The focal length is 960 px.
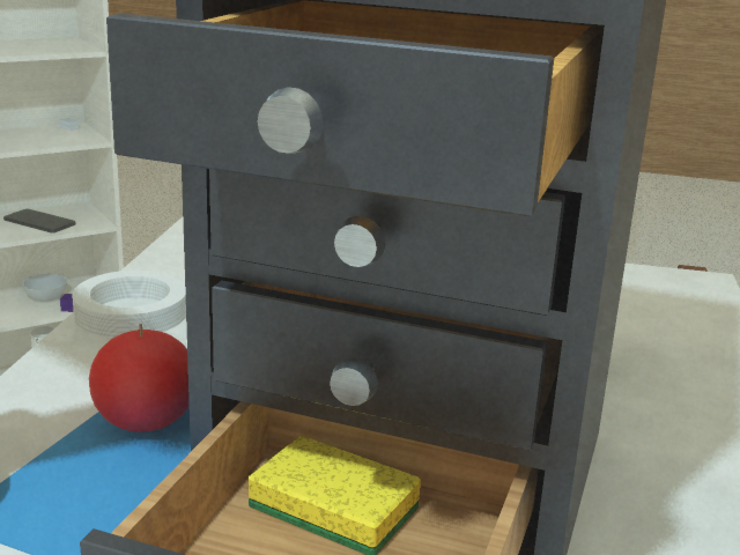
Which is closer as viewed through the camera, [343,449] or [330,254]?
[330,254]

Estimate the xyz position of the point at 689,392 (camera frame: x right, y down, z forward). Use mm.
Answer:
(281, 101, 848)

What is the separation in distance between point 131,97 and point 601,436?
0.487 meters

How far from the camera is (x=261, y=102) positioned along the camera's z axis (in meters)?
0.430

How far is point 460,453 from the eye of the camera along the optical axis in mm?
642

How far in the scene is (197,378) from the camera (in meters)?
0.633

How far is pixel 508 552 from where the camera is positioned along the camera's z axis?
1.805ft

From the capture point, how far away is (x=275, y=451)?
0.693 meters

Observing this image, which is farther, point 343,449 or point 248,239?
point 343,449

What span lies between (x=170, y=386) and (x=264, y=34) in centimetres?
36.6

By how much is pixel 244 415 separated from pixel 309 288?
11.7 centimetres

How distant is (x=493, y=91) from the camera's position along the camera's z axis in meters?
0.393

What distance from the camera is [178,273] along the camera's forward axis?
41.21 inches

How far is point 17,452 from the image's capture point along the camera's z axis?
0.717 metres

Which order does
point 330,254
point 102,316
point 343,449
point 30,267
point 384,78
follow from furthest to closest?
point 30,267 > point 102,316 > point 343,449 > point 330,254 > point 384,78

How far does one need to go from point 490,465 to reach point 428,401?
0.100 m

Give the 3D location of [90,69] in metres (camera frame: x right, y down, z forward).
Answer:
(-0.601, -0.447, 2.073)

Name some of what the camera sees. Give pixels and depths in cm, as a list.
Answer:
- sponge (334,494): 60.8 cm
